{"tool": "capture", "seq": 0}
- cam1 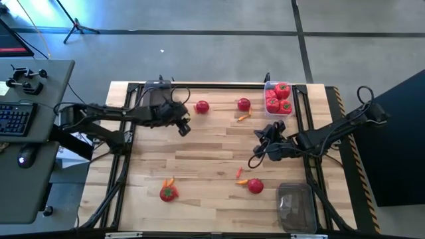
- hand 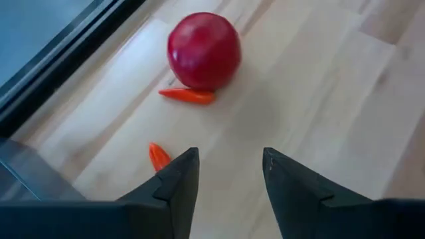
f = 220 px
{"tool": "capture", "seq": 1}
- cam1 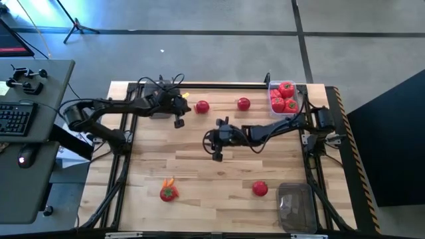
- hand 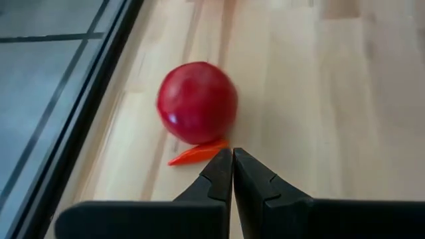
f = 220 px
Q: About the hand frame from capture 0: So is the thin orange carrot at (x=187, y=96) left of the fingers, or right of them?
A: left
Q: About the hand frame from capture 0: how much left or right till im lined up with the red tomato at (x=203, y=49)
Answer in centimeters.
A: 1.8 centimetres to the left
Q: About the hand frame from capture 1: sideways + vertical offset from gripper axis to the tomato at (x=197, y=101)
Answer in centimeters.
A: 2.2 centimetres to the left and 1.5 centimetres up
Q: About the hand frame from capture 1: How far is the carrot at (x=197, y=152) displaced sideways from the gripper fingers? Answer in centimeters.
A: 2.4 centimetres to the left
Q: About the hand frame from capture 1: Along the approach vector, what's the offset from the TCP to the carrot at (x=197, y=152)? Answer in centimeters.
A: ~7.0 centimetres
